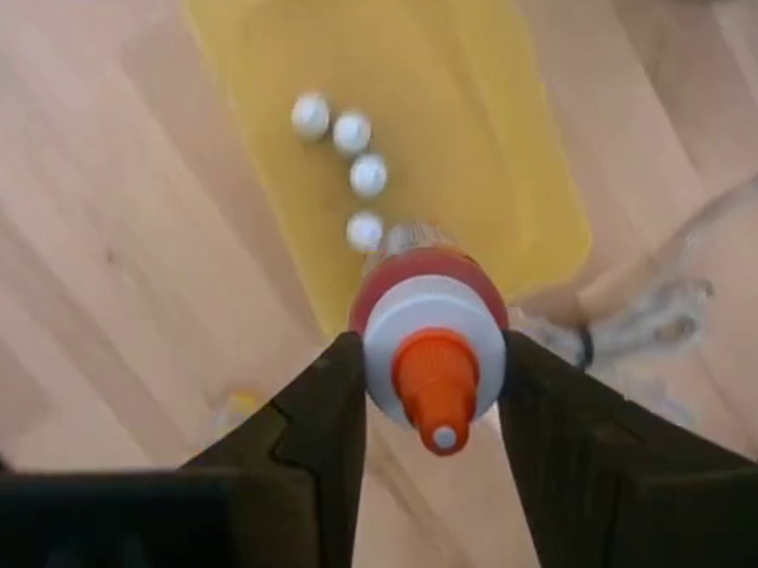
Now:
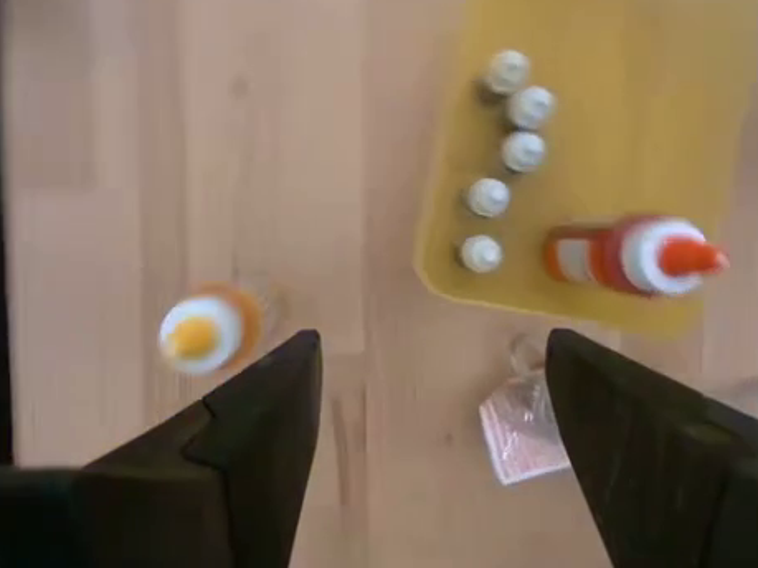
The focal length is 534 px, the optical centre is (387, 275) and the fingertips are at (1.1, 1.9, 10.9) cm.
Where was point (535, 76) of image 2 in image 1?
[336, 106]
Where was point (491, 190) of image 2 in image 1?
[360, 229]
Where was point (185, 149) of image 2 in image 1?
[103, 332]
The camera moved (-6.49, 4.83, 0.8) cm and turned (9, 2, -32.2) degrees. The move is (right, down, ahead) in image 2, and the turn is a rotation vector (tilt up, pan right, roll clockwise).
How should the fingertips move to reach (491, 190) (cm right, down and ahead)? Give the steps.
Match in image 1: (360, 229)
Lens distortion: small
Without the rotation = (360, 229) rotated by (-9, -2, 32.2) degrees = (348, 296)
Parallax in x = 348 - 491 = -143 px
Pixels from centre = 348 - 387 = -39 px
Depth = (focal length * move right - pixels from centre * move ahead) / parallax = (534 * (-6.49) - (-39) * 0.8) / (-143) = (-3465.66 - (-31.2)) / (-143) = -3434.46 / (-143) = 24.0 cm
Right of the camera = (x - centre x) * depth / focal length = (491 - 387) * 24.0 / 534 = 4.7 cm
Down from the camera = (y - centre y) * depth / focal length = (190 - 275) * 24.0 / 534 = -3.8 cm
Offset = (right, down, depth) - fingertips = (4.7, -3.8, 24.0) - (1.1, 1.9, 10.9) = (3.6, -5.7, 13.1) cm
Between the fingers? no
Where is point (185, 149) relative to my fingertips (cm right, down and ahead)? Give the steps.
Match in image 1: (103, 332)
Lens distortion: small
Without the rotation = (103, 332) rotated by (-9, -2, 32.2) degrees = (68, 244)
Parallax in x = 68 - 185 = -117 px
Pixels from centre = 68 - 387 = -319 px
Depth = (focal length * move right - pixels from centre * move ahead) / parallax = (534 * (-6.49) - (-319) * 0.8) / (-117) = (-3465.66 - (-255.2)) / (-117) = -3210.46 / (-117) = 27.4 cm
Right of the camera = (x - centre x) * depth / focal length = (185 - 387) * 27.4 / 534 = -10.4 cm
Down from the camera = (y - centre y) * depth / focal length = (149 - 275) * 27.4 / 534 = -6.5 cm
Offset = (right, down, depth) - fingertips = (-10.4, -6.5, 27.4) - (1.1, 1.9, 10.9) = (-11.5, -8.4, 16.5) cm
Between the fingers? no
